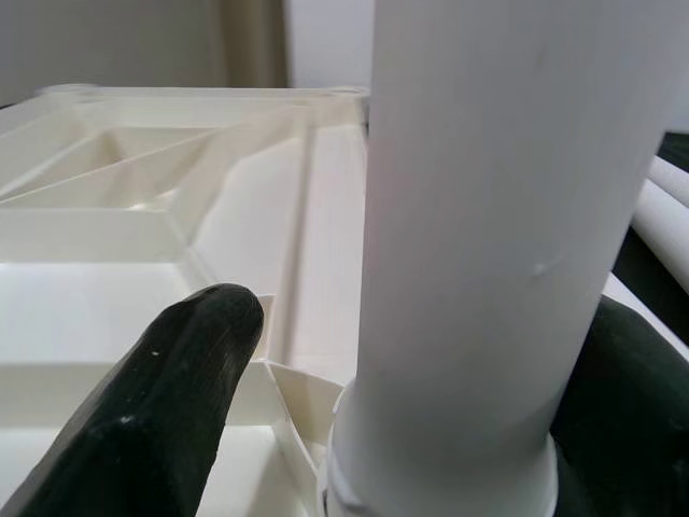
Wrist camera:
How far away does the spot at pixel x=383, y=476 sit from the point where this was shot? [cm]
6.7 centimeters
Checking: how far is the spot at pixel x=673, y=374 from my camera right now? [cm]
6.1 centimeters
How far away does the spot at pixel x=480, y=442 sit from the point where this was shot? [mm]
61 millimeters
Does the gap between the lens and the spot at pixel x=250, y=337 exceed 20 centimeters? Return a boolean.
false
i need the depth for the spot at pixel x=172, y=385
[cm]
6.2 centimeters
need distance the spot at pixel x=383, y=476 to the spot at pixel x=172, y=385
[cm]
3.5 centimeters
